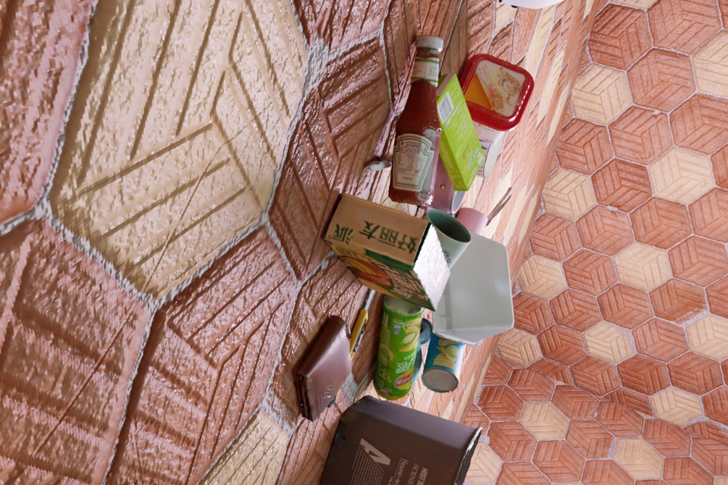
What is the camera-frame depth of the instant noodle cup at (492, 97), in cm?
110.6
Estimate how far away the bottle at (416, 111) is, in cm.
82.8
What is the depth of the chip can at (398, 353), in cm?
114.0
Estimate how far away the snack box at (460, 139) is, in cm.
98.8
